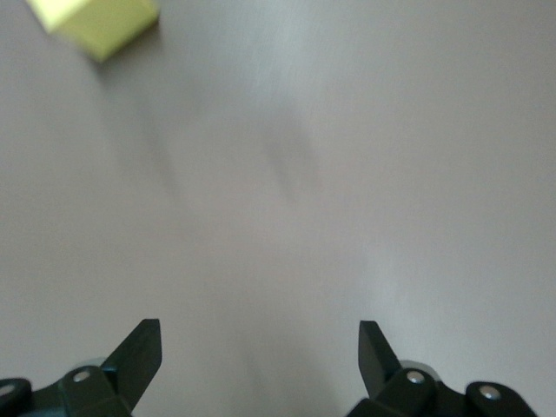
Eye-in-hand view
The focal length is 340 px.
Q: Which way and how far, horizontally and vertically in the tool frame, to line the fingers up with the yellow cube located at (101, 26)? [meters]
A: The gripper should go 0.125 meters left and 0.194 meters up.
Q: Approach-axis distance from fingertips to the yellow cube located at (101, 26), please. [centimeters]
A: The yellow cube located at (101, 26): 10.4 centimeters.
